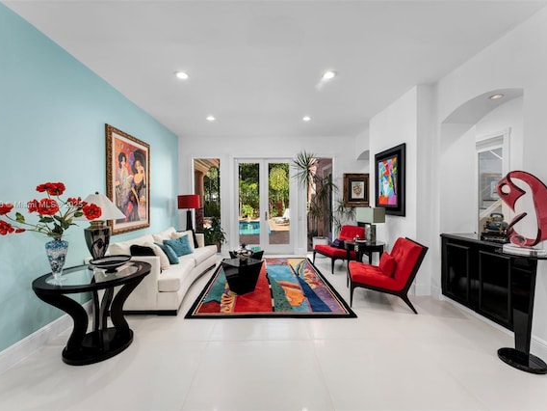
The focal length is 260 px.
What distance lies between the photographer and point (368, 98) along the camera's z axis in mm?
3993

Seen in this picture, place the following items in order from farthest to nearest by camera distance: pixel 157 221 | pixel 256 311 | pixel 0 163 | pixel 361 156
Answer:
pixel 361 156
pixel 157 221
pixel 256 311
pixel 0 163

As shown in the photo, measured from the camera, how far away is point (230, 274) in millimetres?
3551

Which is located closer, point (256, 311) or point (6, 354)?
point (6, 354)

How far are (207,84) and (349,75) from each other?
1.81m

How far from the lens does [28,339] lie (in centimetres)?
223

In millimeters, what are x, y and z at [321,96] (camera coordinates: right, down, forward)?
(706, -1615, 3885)

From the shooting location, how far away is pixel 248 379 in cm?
198

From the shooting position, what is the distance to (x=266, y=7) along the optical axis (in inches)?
81.8

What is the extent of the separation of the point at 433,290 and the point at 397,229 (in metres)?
0.98

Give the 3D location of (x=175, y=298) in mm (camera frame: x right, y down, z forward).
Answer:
(-1159, 1099, 3036)

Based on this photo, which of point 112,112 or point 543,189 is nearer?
point 543,189

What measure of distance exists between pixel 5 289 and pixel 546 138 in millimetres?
4617

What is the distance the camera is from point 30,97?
7.43ft

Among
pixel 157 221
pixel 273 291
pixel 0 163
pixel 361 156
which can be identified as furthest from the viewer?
pixel 361 156

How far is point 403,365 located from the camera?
2.17m

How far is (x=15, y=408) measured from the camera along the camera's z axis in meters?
1.67

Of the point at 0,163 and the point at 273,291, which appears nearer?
the point at 0,163

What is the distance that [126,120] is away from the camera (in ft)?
12.7

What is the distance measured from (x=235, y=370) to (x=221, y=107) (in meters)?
3.68

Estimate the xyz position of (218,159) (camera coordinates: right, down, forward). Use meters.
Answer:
(-1.36, -1.11, 6.29)

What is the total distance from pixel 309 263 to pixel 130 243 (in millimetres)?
3339

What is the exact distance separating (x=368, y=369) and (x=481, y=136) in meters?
3.96
